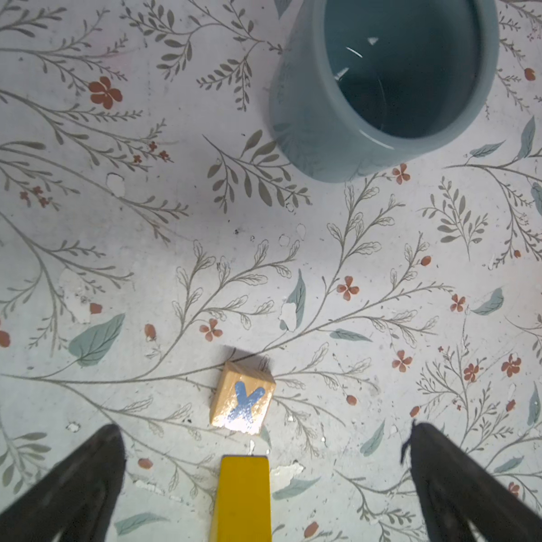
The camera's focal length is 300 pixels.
side-to-side offset of the yellow block at (x=243, y=514) from fingertips
Reply in plain English.
Approximately 1.4 cm to the left.
how should the end effector move to reach the teal cup, relative to itself
Reply in plain English.
Move 6.5 cm to the right, 9.8 cm up and 13.4 cm forward.
Looking through the gripper camera, what's the vertical distance between the gripper's aim line and the yellow block at (x=243, y=514)? Reply in plain English.
Around 10.3 cm down, I think.
